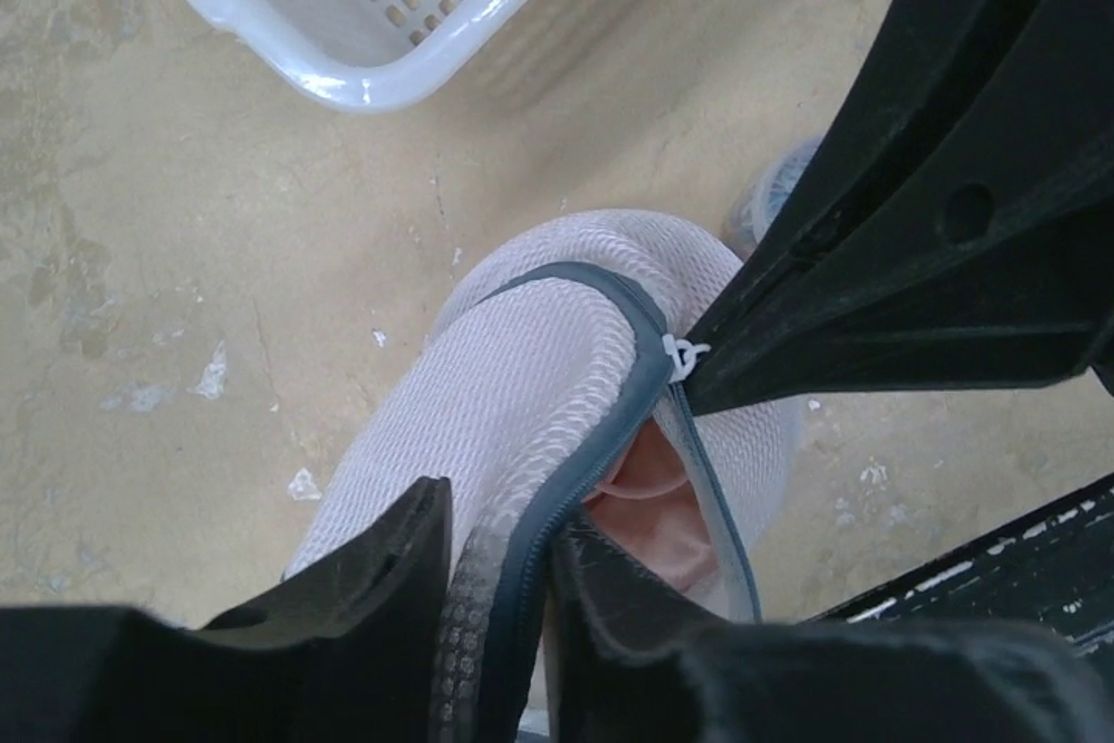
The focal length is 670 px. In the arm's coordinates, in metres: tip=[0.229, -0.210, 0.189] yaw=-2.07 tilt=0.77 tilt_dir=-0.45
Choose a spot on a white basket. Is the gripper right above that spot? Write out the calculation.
White basket: pixel (342, 61)
Spot straight below the gripper: (494, 486)
Error right in the picture ≈ -0.057 m
Error up in the picture ≈ 0.121 m
Picture right, in the arm's axes = (cos(yaw), sin(yaw)) = (cos(-2.07), sin(-2.07)) = (-0.479, -0.878)
Picture up, in the arm's axes = (-sin(yaw), cos(yaw)) = (0.878, -0.479)
Move = error right × picture right + error up × picture up = -0.057 × (-0.479, -0.878) + 0.121 × (0.878, -0.479) = (0.134, -0.008) m
New position = tip + move = (0.229, -0.210) + (0.134, -0.008) = (0.363, -0.218) m
Length of the move = √(0.134² + (-0.008)²) = 0.134 m
Lined up (within 0.02 m)? 0.134 ≥ 0.02, so no
